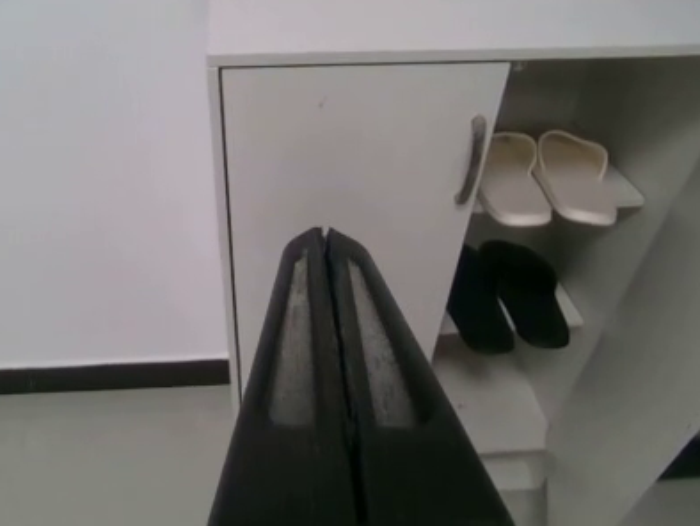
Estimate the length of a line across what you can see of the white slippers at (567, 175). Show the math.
Actual size ≈ 11.1 cm
Edge pixels: (537, 165), (623, 194)
Size in the image = sqrt((623 - 537)^2 + (194 - 165)^2) = 91 px
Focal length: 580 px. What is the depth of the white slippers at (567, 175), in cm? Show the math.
Depth = focal length * actual size / size in the image = 580 * 11.1 / 91 = 70.7 cm
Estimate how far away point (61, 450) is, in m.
1.081
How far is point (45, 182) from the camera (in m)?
0.859
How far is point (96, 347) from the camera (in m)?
1.100
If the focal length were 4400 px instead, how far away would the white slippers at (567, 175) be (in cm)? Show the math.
Depth = focal length * actual size / size in the image = 4400 * 11.1 / 91 = 536.7 cm
